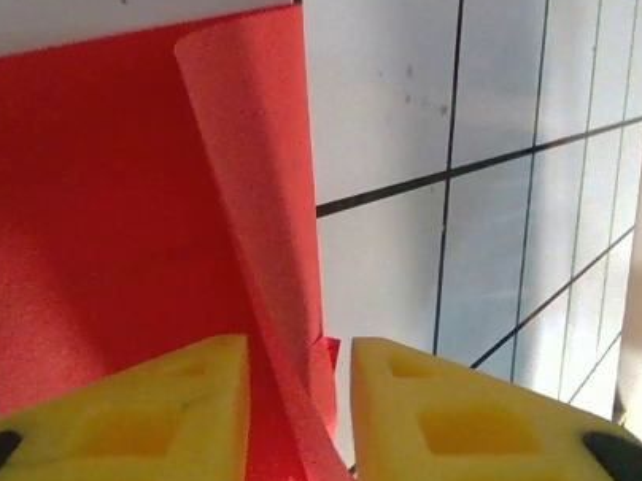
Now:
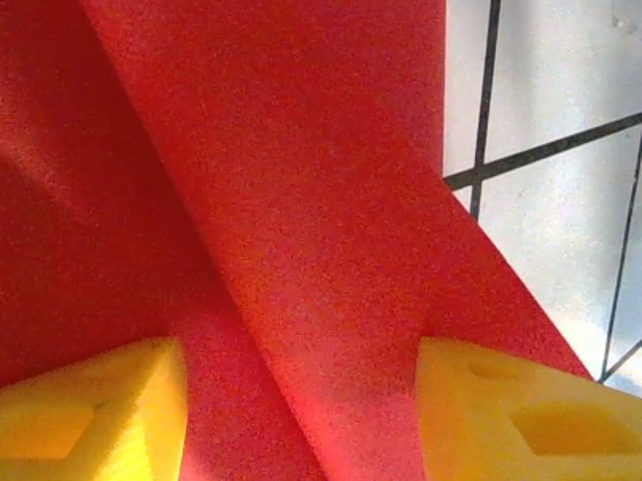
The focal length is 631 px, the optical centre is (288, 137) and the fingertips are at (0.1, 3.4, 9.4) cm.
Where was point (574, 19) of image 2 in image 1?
[369, 98]
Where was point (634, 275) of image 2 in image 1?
[452, 312]
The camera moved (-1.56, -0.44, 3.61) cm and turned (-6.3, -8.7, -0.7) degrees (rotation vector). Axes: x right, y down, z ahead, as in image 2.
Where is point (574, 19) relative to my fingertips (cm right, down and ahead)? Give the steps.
In image 1: (369, 98)
Lens distortion: small
Corrected for the turn = (369, 98) rotated by (6.3, 8.7, 0.7) degrees = (472, 27)
Shift in x = 472 - 574 = -102 px
Pixels from centre = 472 - 288 = 184 px
Depth = (focal length × move right - pixels from centre × move ahead) / shift = (631 × (-1.56) - 184 × 3.61) / (-102) = (-984.36 - 664.24) / (-102) = -1648.6 / (-102) = 16.2 cm
Right of the camera = (x - centre x) × depth / focal length = (574 - 288) × 16.2 / 631 = 7.3 cm
Down from the camera = (y - centre y) × depth / focal length = (19 - 137) × 16.2 / 631 = -3.0 cm
From the fingertips = (right, down, depth) - fingertips = (7.3, -3.0, 16.2) - (0.1, 3.4, 9.4) = (7.2, -6.4, 6.8) cm
Between the fingers? no
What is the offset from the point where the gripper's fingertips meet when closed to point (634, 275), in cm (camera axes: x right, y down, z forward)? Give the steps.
In image 1: (452, 312)
Lens distortion: small
Corrected for the turn = (452, 312) rotated by (6.3, 8.7, 0.7) degrees = (552, 249)
Shift in x = 552 - 634 = -82 px
Pixels from centre = 552 - 288 = 264 px
Depth = (focal length × move right - pixels from centre × move ahead) / shift = (631 × (-1.56) - 264 × 3.61) / (-82) = (-984.36 - 953.04) / (-82) = -1937.4 / (-82) = 23.6 cm
Right of the camera ≈ 13.1 cm
Down from the camera ≈ 5.3 cm
From the fingertips = (right, down, depth) - fingertips = (13.1, 5.3, 23.6) - (0.1, 3.4, 9.4) = (13.0, 1.9, 14.2) cm
Between the fingers? no
